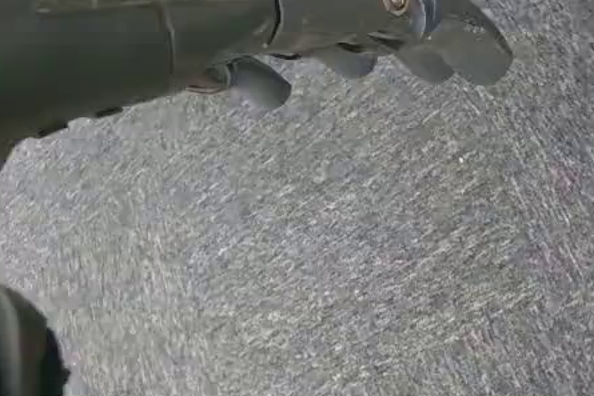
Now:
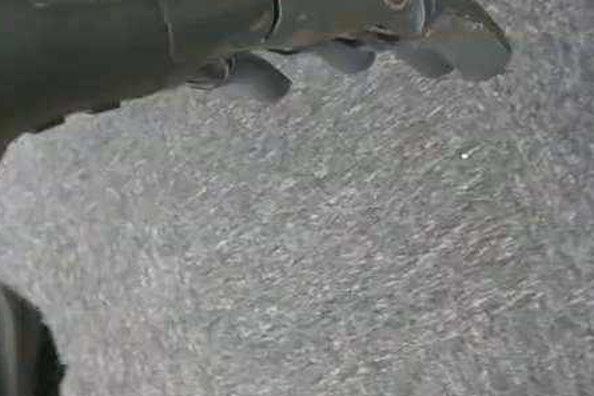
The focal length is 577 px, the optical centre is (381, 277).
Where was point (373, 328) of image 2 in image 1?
[373, 333]
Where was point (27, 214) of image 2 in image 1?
[30, 222]
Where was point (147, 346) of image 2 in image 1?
[151, 352]
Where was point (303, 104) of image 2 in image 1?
[301, 110]
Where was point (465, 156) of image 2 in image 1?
[462, 160]
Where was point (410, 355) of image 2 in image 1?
[411, 359]
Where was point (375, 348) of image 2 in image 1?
[376, 352]
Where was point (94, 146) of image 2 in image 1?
[95, 154]
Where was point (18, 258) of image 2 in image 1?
[23, 266]
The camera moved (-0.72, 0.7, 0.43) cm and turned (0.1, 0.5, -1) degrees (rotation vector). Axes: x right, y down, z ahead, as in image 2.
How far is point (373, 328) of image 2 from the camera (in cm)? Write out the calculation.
Match in image 1: (373, 333)
Lens distortion: small
With the camera's turn undone = (373, 333) rotated by (-0.1, -0.5, 1) degrees = (367, 334)
Disparity in x = 367 - 373 = -6 px, too small to triangulate
Depth by eye ≈ 76.4 cm
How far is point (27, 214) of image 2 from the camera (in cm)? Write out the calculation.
Match in image 1: (30, 222)
Lens distortion: small
With the camera's turn undone = (30, 222) rotated by (-0.1, -0.5, 1) degrees = (24, 217)
Disparity in x = 24 - 27 = -3 px, too small to triangulate
Depth by eye ≈ 128.0 cm
